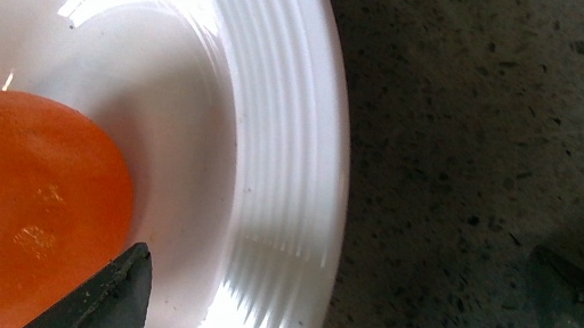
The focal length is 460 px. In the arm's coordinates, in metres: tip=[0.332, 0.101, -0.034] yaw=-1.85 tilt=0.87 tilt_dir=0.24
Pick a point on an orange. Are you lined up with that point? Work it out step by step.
Orange: pixel (34, 185)
Going straight down, the gripper lands at: (338, 258)
Offset right in the image ~ -0.072 m
Offset up in the image ~ 0.017 m
Image right, in the arm's axes = (cos(yaw), sin(yaw)) = (cos(-1.85), sin(-1.85)) = (-0.276, -0.961)
Image up, in the arm's axes = (-sin(yaw), cos(yaw)) = (0.961, -0.276)
Move = offset right * image right + offset up * image up = -0.072 * (-0.276, -0.961) + 0.017 * (0.961, -0.276) = (0.036, 0.064) m
Goal = tip + move = (0.332, 0.101) + (0.036, 0.064) = (0.368, 0.165) m
Length of the move = sqrt(0.036**2 + 0.064**2) = 0.073 m
Lined up (within 0.02 m)? 0.073 >= 0.02, so no
